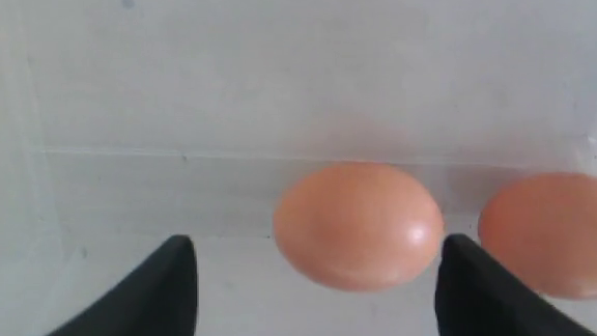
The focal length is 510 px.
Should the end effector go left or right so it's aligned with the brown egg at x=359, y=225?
right
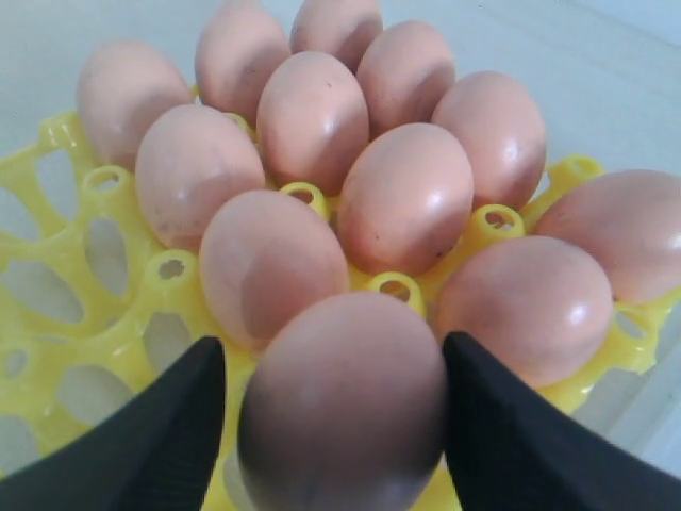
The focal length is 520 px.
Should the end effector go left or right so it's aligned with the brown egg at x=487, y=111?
right
